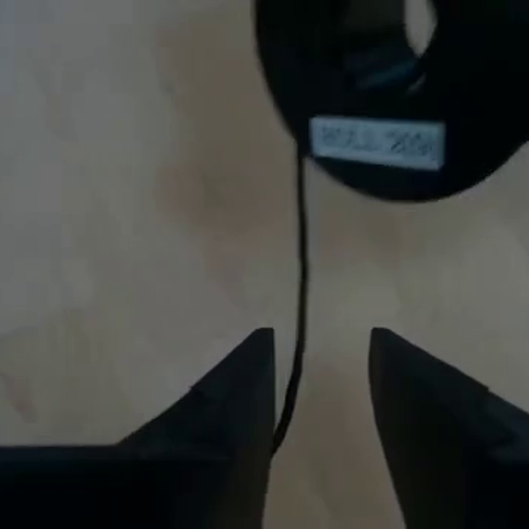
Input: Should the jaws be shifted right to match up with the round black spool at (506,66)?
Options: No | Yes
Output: Yes
